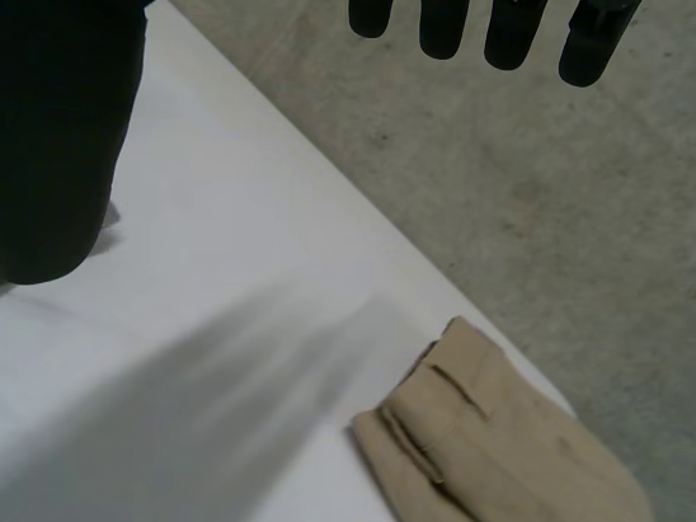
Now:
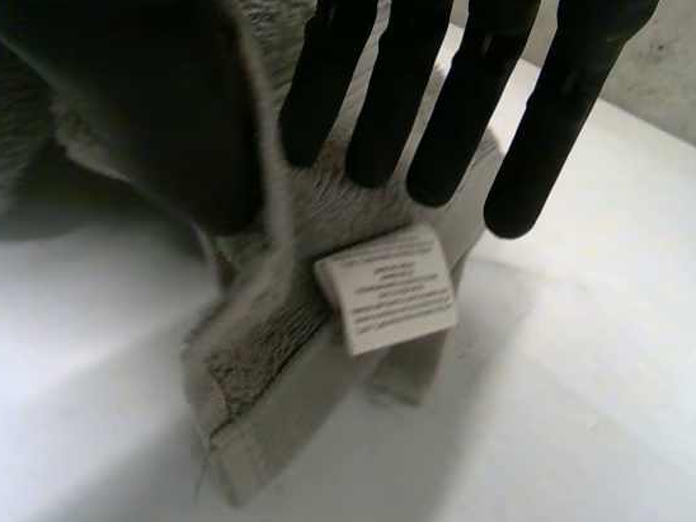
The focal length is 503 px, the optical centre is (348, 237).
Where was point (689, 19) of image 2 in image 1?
[406, 121]
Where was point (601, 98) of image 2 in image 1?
[336, 165]
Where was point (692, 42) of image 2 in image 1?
[406, 141]
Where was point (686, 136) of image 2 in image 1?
[391, 215]
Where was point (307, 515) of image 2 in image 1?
out of view
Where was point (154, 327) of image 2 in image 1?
out of view
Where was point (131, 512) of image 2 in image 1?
out of view
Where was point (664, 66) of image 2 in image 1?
[384, 153]
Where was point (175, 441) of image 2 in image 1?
out of view
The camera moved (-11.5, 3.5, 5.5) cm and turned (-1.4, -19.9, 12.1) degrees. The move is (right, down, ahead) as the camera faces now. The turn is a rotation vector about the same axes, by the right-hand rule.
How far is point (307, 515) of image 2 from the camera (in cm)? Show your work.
Same point in image 1: out of view, so can't triangulate
Estimated depth ~ 11.9 cm
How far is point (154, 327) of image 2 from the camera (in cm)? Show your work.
Same point in image 1: out of view, so can't triangulate
Estimated depth ~ 14.7 cm
